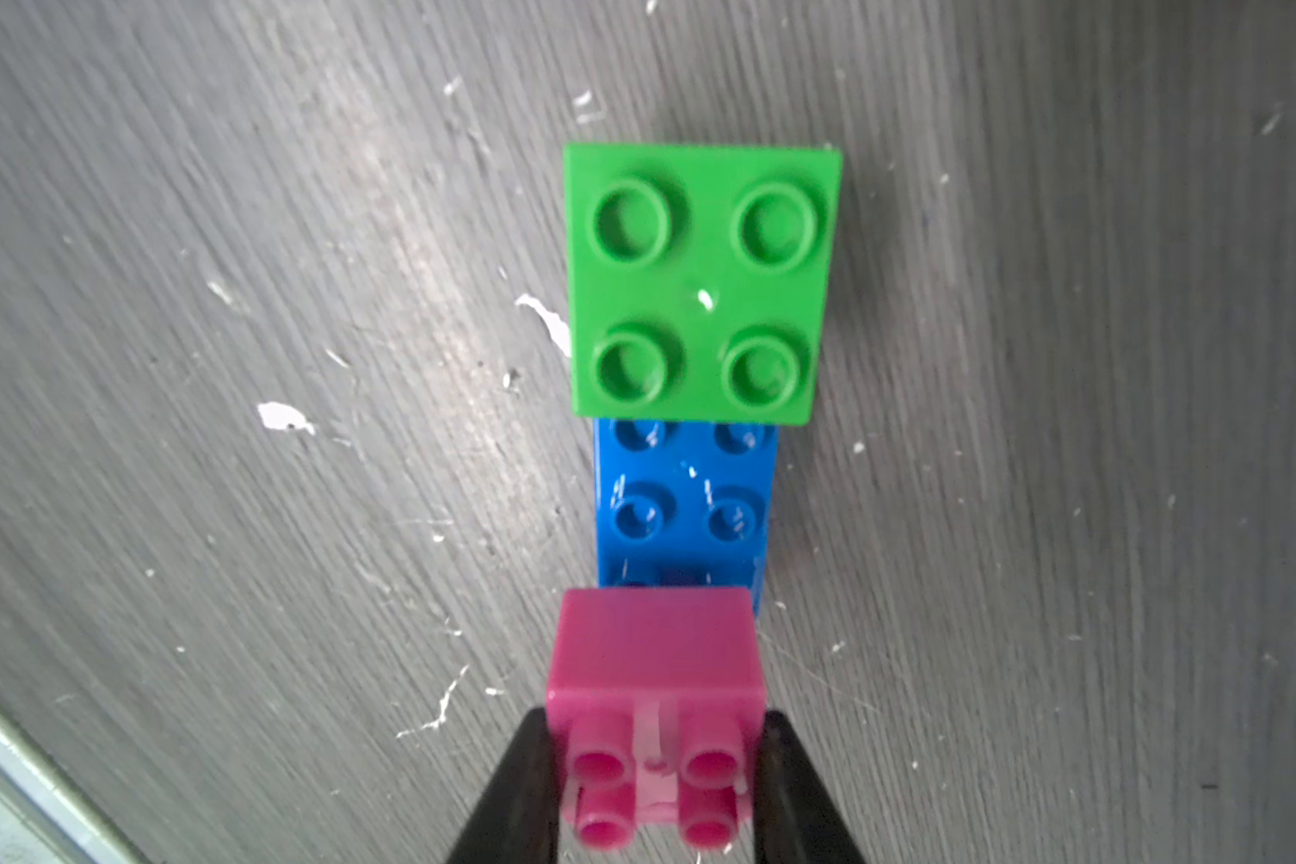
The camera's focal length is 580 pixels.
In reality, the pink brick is 3 cm wide.
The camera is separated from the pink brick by 9 cm.
